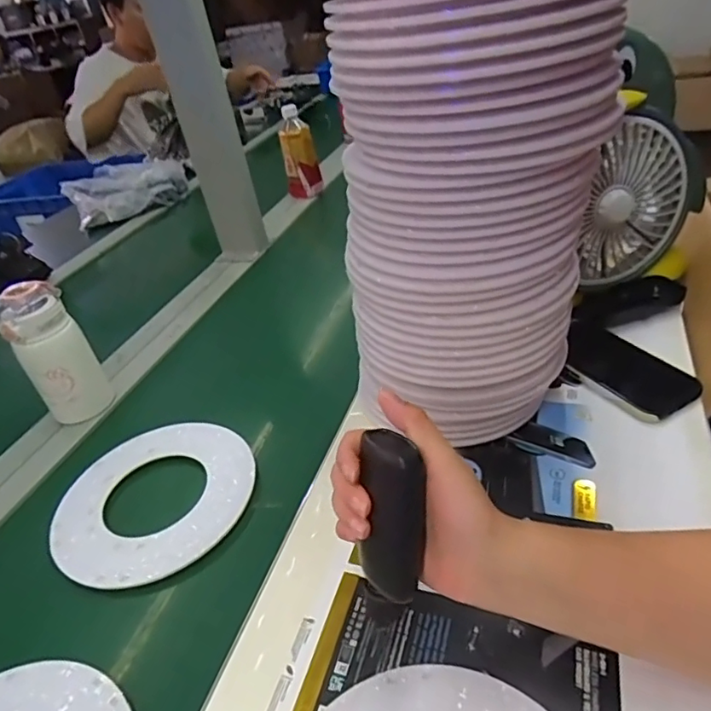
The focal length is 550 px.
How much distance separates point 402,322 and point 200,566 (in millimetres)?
279

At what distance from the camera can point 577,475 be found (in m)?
0.48

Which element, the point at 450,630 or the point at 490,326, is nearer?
the point at 450,630

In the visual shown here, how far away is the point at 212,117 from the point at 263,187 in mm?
1207

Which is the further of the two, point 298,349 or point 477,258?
point 298,349

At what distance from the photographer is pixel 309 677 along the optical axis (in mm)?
374

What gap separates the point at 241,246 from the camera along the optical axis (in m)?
1.00

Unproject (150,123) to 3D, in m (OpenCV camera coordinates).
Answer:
(-0.766, -0.868, 2.044)

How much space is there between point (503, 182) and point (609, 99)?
9.1cm

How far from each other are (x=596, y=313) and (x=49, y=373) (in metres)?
0.63

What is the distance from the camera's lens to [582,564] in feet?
1.01

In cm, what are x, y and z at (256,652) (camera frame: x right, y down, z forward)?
(-7.1, 21.3, 39.3)

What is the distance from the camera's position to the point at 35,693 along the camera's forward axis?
39.1cm

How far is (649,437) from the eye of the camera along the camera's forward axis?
1.629 feet

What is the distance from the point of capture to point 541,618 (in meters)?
0.32

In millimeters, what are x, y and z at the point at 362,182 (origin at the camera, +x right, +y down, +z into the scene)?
(6, -146, 460)

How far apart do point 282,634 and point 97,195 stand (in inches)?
46.48

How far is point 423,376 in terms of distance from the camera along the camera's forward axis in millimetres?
531

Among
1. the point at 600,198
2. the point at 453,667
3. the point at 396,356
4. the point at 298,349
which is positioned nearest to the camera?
the point at 453,667

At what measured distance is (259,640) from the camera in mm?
399

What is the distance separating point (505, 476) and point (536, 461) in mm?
31

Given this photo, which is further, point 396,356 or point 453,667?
point 396,356

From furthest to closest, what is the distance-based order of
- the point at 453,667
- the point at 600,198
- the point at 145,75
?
the point at 145,75 → the point at 600,198 → the point at 453,667
